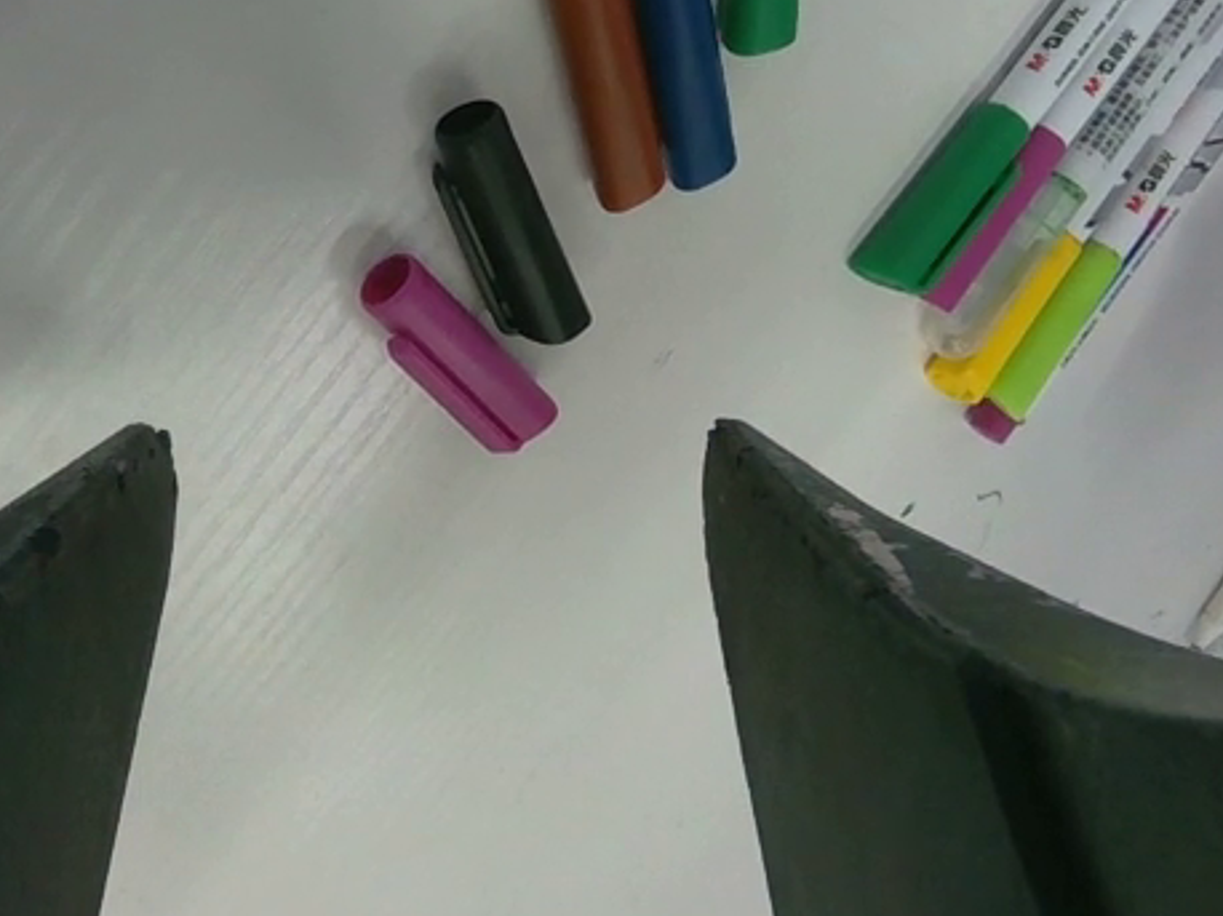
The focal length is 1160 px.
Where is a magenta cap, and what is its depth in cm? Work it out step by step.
Pixel: (444, 345)
Edges: (420, 386), (481, 326)
Apparent size = √((481 - 420)² + (386 - 326)²) = 86 px
Real size ≈ 1.3 cm
Depth = focal length · real size / apparent size = 1160 · 1.3 / 86 = 17.5 cm
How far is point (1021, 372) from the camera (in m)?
0.250
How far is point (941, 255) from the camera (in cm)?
22.3
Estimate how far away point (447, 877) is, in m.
0.241
